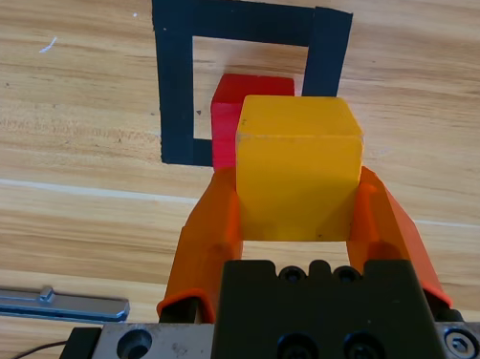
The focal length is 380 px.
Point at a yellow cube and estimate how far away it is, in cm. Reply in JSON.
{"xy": [299, 144], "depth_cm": 11.7}
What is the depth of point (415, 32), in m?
0.195
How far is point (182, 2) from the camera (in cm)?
19.0
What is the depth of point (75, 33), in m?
0.199
